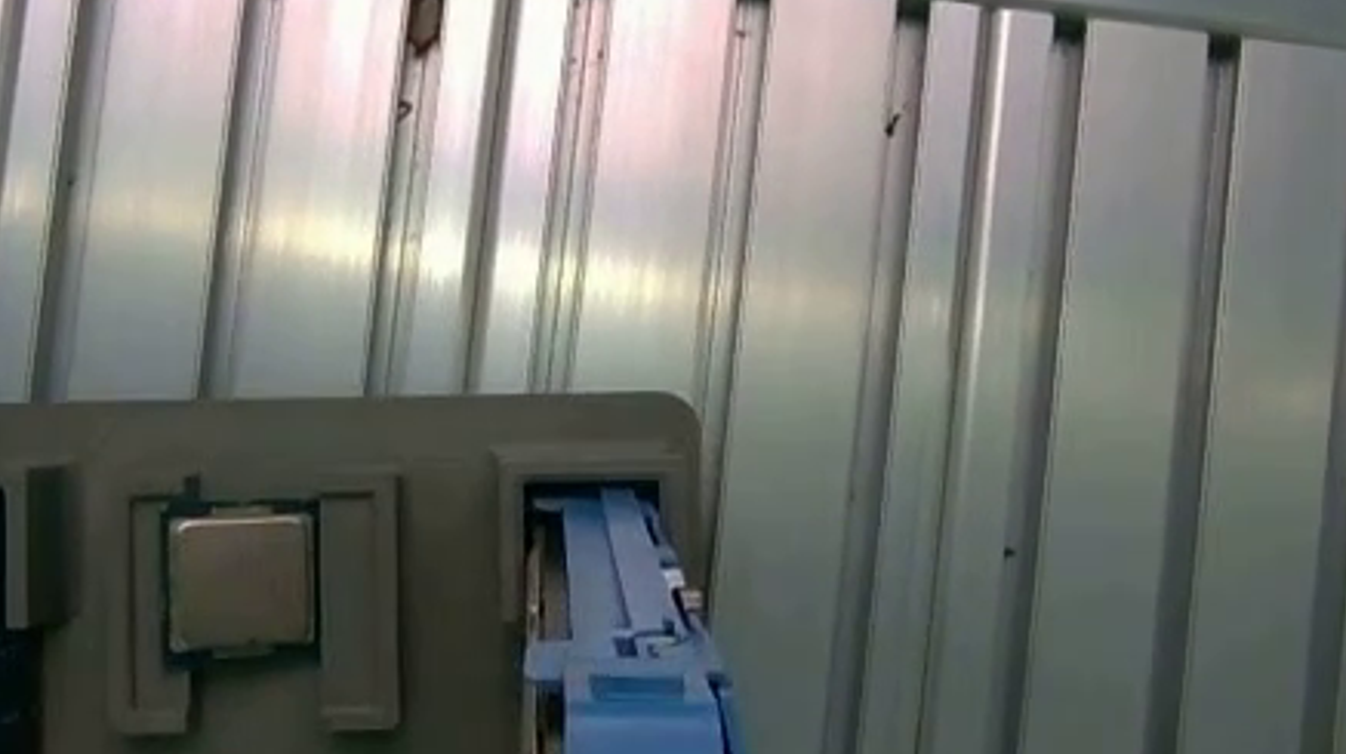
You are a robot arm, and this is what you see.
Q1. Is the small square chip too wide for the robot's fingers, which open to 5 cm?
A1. No

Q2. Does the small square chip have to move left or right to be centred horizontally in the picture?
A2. Right

